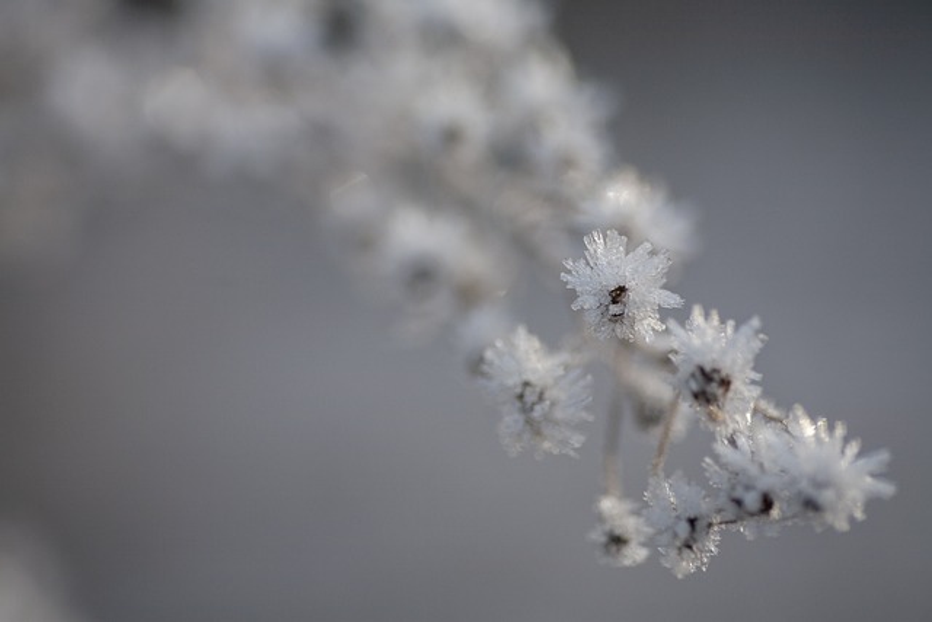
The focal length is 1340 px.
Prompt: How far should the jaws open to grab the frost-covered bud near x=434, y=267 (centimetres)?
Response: 1.0 centimetres.

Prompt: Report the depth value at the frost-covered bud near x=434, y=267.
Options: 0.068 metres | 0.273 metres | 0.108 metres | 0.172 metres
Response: 0.108 metres

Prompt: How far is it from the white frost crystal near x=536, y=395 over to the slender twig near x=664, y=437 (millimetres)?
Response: 8 millimetres.

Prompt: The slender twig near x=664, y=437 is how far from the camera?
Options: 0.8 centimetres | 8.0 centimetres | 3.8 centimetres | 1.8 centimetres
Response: 8.0 centimetres

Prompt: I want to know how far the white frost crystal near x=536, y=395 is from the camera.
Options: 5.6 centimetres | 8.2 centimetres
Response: 8.2 centimetres

